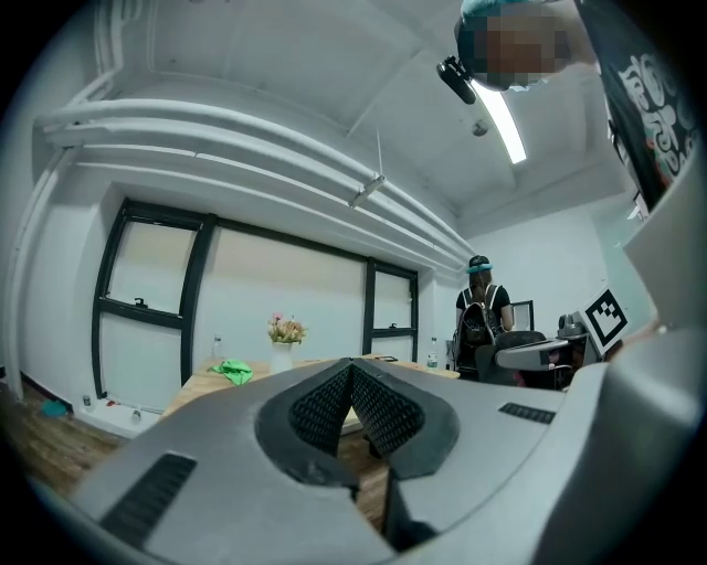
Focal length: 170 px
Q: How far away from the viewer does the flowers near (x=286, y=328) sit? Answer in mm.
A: Looks like 571 millimeters.
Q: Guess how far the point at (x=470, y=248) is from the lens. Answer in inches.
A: Roughly 82.1 inches from the viewpoint.
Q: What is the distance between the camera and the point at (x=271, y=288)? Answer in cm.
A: That's 142.0 centimeters.
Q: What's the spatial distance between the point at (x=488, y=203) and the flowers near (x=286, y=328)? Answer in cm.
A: Around 355.6 centimeters.
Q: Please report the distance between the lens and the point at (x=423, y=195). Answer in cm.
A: About 237.8 centimeters.
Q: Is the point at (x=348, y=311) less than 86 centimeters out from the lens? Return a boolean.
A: false
